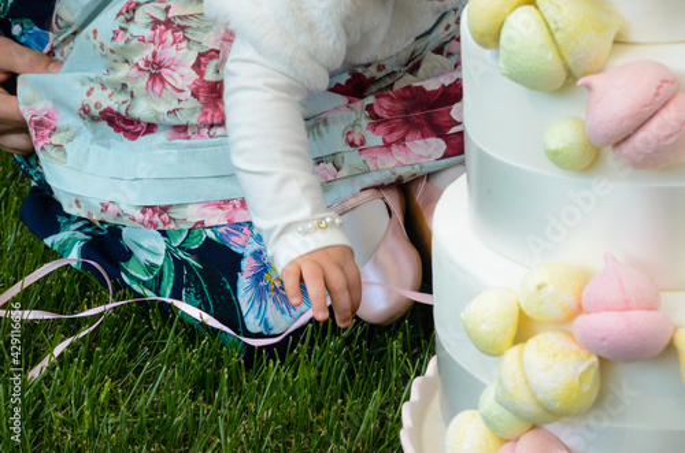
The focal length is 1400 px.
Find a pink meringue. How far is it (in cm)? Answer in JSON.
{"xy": [625, 99], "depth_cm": 91.7}
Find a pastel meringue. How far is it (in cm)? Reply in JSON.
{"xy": [622, 315], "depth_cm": 93.8}
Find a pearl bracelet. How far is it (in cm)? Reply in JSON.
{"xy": [319, 225], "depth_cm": 128.8}
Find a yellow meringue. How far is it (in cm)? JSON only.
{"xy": [530, 51], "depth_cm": 94.2}
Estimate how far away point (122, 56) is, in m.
1.551
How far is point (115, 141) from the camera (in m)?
1.569
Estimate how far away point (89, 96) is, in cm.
157.6
